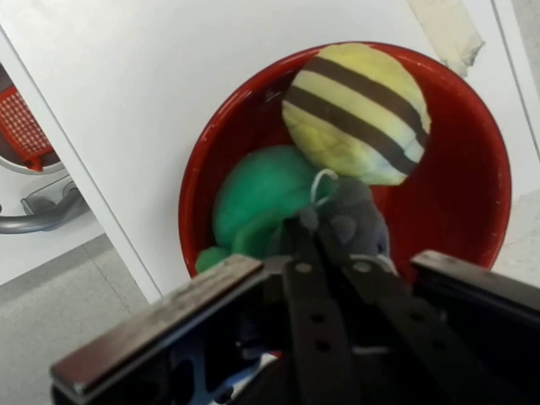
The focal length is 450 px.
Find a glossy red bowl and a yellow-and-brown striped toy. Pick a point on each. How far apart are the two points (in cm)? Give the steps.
Glossy red bowl: at (463, 209), depth ≈ 23.3 cm
Yellow-and-brown striped toy: at (355, 113), depth ≈ 16.4 cm
Offset in the image plane ≈ 8.3 cm
Depth offset = 23.3 - 16.4 = 6.9 cm
Distance = √(offset in the image plane² + depth offset²) = √(8.3² + 6.9²) = 10.8 cm
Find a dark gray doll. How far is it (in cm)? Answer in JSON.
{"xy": [364, 218], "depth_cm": 18.1}
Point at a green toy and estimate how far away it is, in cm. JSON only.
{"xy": [262, 190], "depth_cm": 20.6}
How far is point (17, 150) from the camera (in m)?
0.635
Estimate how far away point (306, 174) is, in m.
0.204
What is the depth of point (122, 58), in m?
0.241
